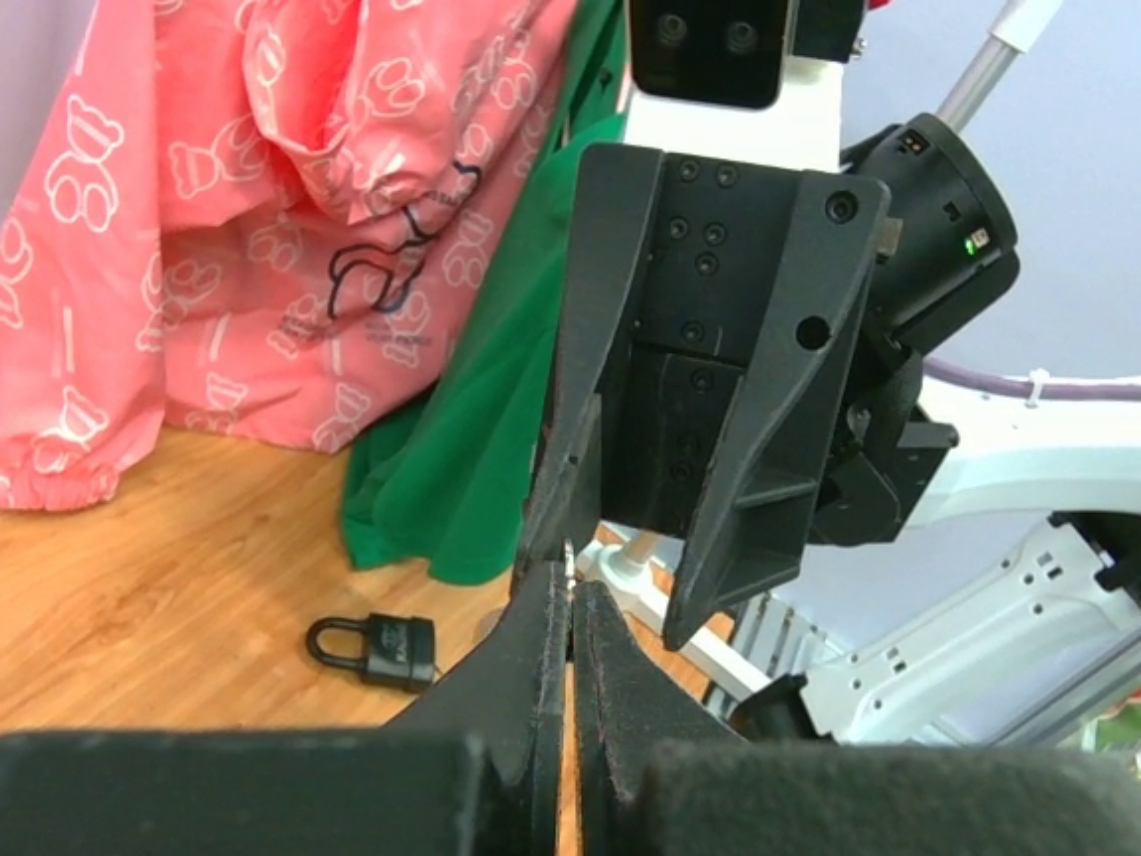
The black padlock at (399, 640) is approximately 4.8 cm in width.
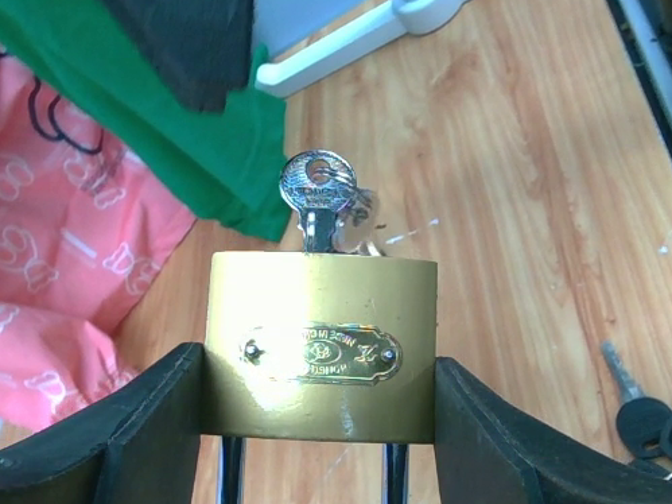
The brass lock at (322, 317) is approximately 5.5 cm in width.
